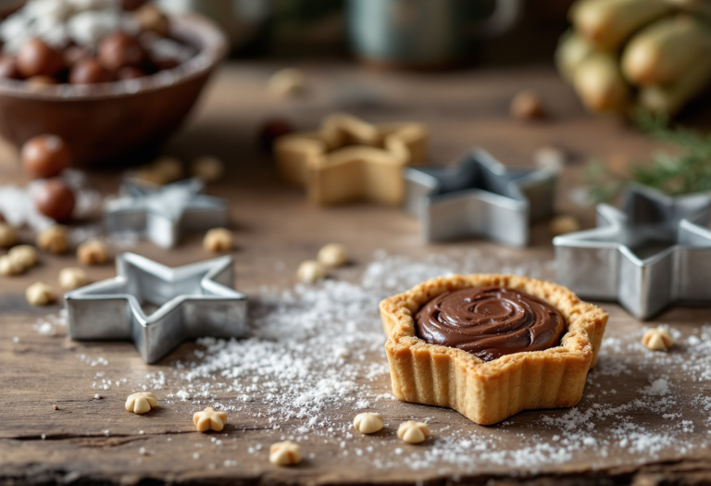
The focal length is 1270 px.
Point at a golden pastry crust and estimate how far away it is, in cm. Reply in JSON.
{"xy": [499, 374], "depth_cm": 40.8}
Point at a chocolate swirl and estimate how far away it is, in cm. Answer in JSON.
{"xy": [489, 322], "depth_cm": 43.1}
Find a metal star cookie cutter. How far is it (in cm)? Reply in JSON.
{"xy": [172, 299], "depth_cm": 47.8}
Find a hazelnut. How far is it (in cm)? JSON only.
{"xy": [45, 155], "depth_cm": 55.3}
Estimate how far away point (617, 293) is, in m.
0.480
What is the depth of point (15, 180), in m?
0.593
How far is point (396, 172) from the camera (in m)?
0.563
